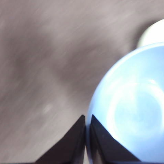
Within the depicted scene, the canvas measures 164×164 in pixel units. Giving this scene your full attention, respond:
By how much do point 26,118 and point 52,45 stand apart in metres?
0.13

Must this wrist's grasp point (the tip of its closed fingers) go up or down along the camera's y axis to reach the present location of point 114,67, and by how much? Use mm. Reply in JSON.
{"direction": "up", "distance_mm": 41}

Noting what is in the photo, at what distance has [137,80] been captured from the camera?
0.508ft

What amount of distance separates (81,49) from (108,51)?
57 millimetres

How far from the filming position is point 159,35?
13.45 inches

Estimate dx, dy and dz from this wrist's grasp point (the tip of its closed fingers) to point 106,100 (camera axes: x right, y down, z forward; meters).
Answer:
(0.018, -0.012, 0.026)

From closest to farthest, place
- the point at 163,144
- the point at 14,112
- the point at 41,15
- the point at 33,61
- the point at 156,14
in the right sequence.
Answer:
1. the point at 163,144
2. the point at 14,112
3. the point at 33,61
4. the point at 41,15
5. the point at 156,14

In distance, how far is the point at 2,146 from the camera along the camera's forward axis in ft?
0.77

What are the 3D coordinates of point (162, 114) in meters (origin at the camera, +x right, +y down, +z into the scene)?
(0.085, 0.035, 0.161)

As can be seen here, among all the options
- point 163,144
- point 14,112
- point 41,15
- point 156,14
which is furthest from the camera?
point 156,14

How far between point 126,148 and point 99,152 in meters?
0.09

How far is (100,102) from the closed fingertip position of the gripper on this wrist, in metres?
0.02

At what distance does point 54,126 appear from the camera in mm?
255

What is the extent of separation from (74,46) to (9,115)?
0.16 m

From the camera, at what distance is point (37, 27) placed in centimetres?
28.7

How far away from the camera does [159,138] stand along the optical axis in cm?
15.8

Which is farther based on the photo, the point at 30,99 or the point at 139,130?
the point at 30,99

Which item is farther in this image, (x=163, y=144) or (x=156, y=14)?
(x=156, y=14)

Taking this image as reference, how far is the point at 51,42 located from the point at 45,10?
6.5 centimetres

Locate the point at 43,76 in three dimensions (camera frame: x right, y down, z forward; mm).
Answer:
(-66, -10, 270)

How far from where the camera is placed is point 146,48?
0.12 m

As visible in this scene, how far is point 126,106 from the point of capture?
0.517ft

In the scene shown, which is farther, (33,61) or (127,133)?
(33,61)

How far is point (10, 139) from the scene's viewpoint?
0.24 m

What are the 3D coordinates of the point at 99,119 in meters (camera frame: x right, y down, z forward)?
(0.016, 0.035, 0.142)

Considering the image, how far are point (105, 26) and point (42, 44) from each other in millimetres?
136

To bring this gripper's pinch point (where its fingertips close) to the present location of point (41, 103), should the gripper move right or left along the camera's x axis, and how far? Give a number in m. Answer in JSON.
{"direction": "left", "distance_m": 0.072}
